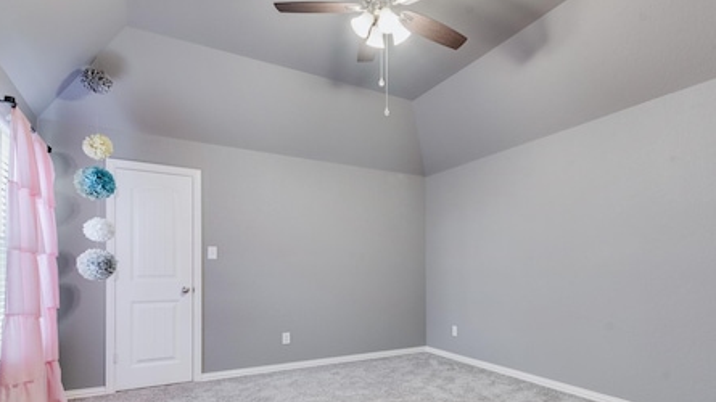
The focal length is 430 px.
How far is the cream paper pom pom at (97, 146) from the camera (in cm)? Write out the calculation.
Edges: (81, 146), (113, 146)
Actual size ≈ 24.0 cm
Size in the image = 113 - 81 = 32 px
Distance = focal length · actual size / size in the image = 430 · 24.0 / 32 = 322.5 cm
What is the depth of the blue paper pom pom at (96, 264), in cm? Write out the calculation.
Edges: (75, 264), (117, 264)
Actual size ≈ 31.4 cm
Size in the image = 117 - 75 = 42 px
Distance = focal length · actual size / size in the image = 430 · 31.4 / 42 = 321.5 cm
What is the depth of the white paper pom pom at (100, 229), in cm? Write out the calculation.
Edges: (82, 230), (114, 230)
Actual size ≈ 24.5 cm
Size in the image = 114 - 82 = 32 px
Distance = focal length · actual size / size in the image = 430 · 24.5 / 32 = 329.2 cm
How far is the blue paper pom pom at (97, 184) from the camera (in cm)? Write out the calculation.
Edges: (73, 181), (116, 182)
Actual size ≈ 30.6 cm
Size in the image = √((116 - 73)² + (182 - 181)²) = 43 px
Distance = focal length · actual size / size in the image = 430 · 30.6 / 43 = 306.0 cm
